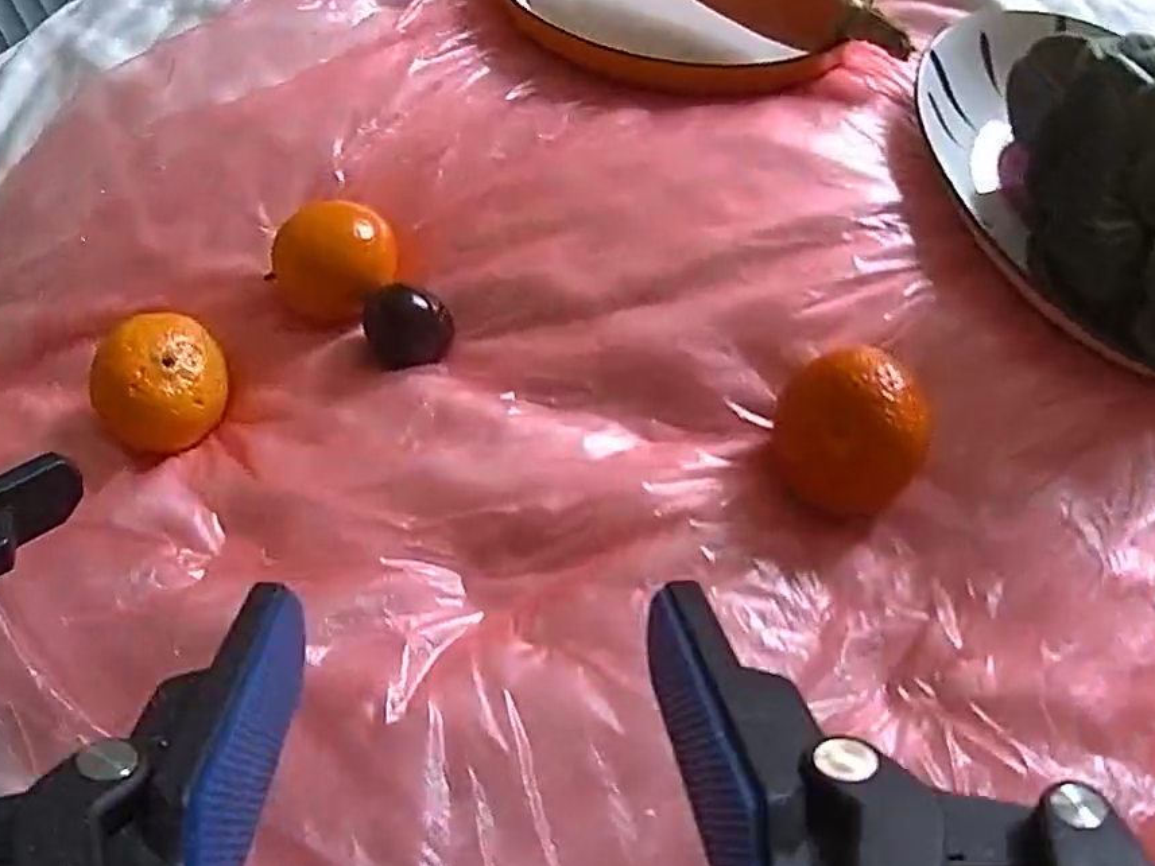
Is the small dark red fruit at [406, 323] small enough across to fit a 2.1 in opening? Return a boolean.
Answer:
true
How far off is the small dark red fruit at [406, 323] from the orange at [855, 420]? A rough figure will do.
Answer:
In the real scene, the orange at [855, 420] and the small dark red fruit at [406, 323] are separated by 5 in, point to point.
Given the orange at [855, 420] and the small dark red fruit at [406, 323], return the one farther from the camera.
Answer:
Looking at the orange at [855, 420] and the small dark red fruit at [406, 323], the one further back is the small dark red fruit.
